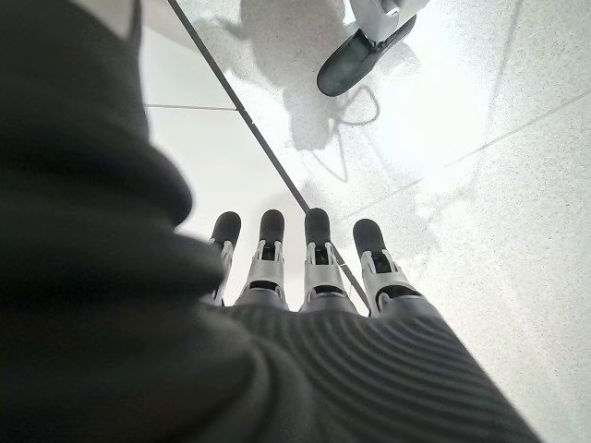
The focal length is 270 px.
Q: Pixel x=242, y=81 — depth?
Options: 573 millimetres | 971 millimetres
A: 573 millimetres
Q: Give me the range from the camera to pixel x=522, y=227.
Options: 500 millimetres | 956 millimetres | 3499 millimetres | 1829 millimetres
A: 500 millimetres
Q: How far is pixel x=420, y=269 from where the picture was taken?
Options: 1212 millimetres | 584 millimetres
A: 584 millimetres
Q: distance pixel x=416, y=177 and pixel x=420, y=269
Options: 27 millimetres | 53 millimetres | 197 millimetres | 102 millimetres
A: 197 millimetres
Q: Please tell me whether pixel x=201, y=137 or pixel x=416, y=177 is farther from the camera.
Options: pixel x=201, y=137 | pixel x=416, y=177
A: pixel x=416, y=177
